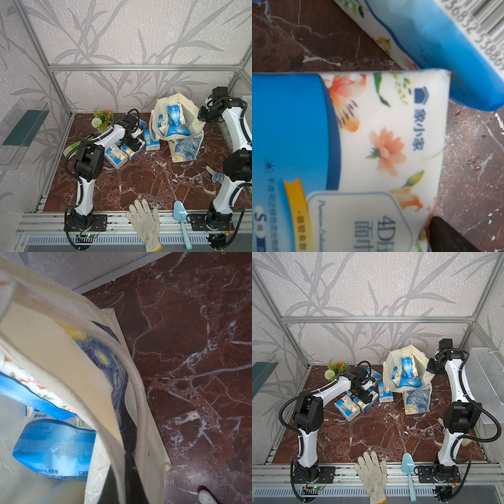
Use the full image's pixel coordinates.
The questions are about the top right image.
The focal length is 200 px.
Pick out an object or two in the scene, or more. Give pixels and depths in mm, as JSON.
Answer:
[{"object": "floral pack", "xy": [334, 140], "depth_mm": 70}]

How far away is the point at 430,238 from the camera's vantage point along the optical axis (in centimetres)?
10.0

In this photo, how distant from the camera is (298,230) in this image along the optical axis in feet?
0.24

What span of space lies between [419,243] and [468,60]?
0.234ft

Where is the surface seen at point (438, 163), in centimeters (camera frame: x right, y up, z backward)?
(2.2, -1.4, -8.6)

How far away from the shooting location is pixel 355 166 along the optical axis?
0.242 ft

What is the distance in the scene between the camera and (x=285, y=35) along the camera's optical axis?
121 millimetres

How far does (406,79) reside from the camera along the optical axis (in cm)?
7.5

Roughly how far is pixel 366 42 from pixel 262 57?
73 mm

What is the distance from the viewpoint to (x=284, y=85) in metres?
0.07

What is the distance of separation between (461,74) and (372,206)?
2.39 inches

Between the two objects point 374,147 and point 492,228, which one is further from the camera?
point 492,228

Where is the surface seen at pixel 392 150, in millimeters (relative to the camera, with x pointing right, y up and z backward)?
(5, -9, -77)

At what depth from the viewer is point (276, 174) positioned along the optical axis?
0.07m

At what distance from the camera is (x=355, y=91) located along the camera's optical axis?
0.07 meters

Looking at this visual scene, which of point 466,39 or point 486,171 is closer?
point 466,39

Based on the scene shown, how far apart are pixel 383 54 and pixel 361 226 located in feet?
0.34

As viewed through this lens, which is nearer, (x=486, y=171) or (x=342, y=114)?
(x=342, y=114)
